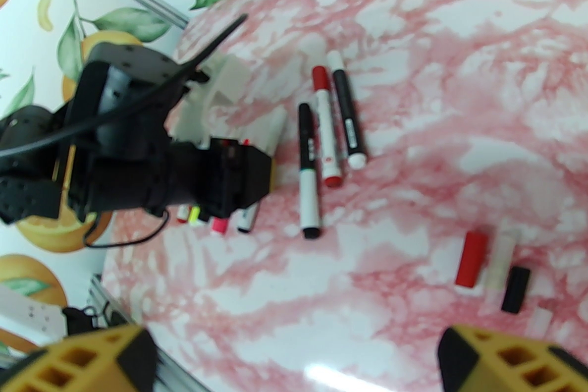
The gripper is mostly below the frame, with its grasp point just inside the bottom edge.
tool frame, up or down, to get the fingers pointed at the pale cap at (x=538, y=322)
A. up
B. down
B
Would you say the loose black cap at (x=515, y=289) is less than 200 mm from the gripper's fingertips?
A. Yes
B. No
A
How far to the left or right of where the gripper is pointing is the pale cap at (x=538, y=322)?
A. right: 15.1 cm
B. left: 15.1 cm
A
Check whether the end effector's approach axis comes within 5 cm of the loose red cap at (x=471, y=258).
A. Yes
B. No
B
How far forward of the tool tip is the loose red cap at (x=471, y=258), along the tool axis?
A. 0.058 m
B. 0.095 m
B
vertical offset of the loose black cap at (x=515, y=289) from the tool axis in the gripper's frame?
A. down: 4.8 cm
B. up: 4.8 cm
A
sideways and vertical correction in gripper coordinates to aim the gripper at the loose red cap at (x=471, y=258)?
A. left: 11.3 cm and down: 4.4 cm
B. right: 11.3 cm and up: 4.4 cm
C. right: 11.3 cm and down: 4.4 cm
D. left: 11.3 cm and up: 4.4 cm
C
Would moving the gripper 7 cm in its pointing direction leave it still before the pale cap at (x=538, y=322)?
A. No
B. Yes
A
